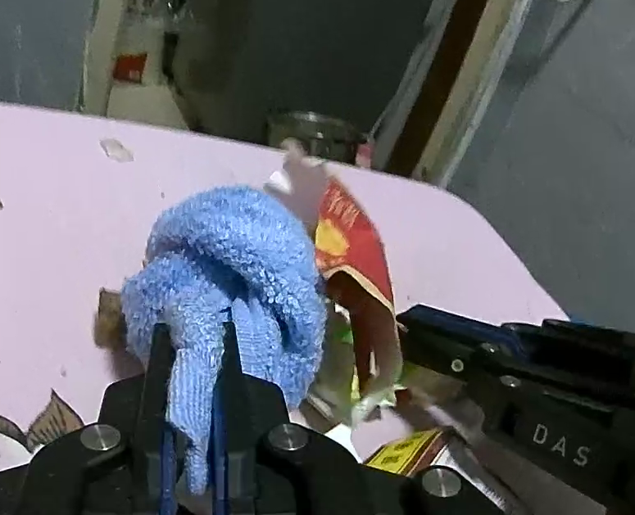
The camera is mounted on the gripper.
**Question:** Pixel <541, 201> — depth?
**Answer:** Along the camera's viewing axis, pixel <541, 201> is 96 centimetres out.

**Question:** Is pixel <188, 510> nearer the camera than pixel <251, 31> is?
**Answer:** yes

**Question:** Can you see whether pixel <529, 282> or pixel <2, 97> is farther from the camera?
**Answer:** Seen from the camera, of pixel <529, 282> and pixel <2, 97> the further one is pixel <2, 97>.

